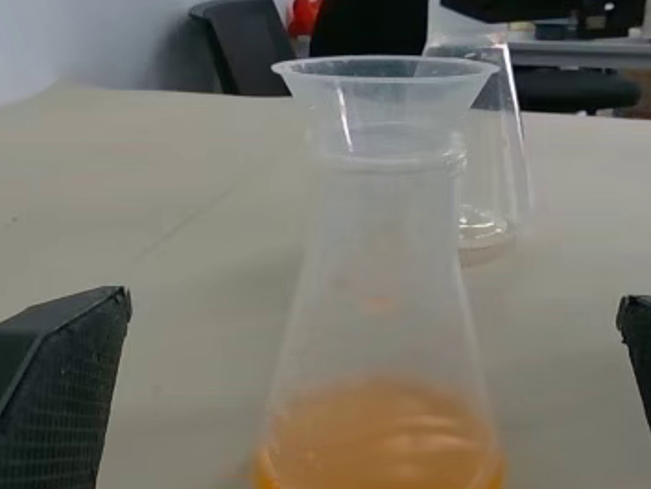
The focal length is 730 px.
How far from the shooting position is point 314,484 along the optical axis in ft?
0.811

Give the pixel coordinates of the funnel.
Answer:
(384, 102)

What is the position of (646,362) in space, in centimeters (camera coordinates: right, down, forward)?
(4.3, 1.6, 9.6)

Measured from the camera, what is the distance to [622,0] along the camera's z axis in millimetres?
342

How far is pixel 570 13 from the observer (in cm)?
35.5

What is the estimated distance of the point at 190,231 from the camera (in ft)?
1.645

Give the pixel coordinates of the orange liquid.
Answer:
(378, 471)

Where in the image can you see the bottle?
(380, 360)

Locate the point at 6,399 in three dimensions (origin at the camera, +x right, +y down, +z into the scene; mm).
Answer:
(-29, 14, 65)

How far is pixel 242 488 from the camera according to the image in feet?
0.849

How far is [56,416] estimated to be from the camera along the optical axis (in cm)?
7.4

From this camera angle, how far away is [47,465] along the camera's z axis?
0.071 metres

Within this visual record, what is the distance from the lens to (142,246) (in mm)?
479
